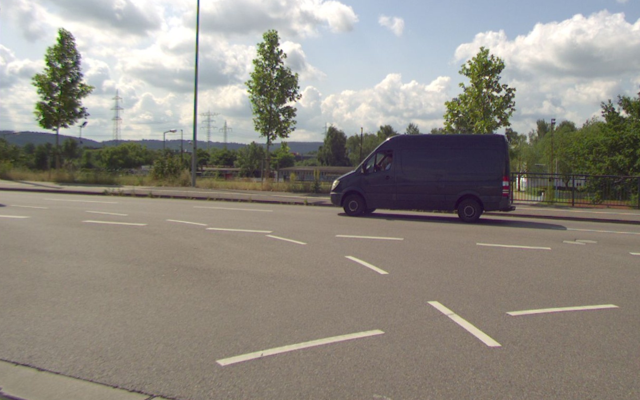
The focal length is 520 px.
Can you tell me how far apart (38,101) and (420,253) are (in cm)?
2746

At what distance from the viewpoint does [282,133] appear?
2775 centimetres

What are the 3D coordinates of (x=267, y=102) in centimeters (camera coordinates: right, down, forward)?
(-263, -480, 2688)

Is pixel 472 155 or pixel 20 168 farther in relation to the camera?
pixel 20 168

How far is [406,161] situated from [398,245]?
6.36 metres

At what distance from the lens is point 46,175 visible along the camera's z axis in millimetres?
30454

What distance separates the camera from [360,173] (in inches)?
649

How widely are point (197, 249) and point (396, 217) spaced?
332 inches

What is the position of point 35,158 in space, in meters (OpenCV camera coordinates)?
(-17.14, -2.49, 33.58)

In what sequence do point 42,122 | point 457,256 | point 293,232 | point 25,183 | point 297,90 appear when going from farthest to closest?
point 42,122 > point 25,183 > point 297,90 > point 293,232 > point 457,256

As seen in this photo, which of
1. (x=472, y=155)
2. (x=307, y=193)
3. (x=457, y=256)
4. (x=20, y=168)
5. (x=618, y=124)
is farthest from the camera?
(x=618, y=124)

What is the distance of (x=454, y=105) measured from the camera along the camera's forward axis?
2344 centimetres

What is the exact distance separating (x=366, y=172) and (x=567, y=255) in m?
8.07

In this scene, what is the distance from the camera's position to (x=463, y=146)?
15404 mm

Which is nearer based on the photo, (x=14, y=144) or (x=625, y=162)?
(x=14, y=144)

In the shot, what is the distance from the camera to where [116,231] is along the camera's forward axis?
11336 mm

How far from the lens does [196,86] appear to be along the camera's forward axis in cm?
2732

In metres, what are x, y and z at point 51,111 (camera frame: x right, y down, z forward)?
(-14.76, -4.77, 30.40)

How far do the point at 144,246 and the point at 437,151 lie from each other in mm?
9416

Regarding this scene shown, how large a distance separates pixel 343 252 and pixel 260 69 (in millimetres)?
19638

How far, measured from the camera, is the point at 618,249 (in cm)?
994

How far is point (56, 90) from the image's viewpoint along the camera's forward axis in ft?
98.2

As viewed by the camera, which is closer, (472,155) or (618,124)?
(472,155)
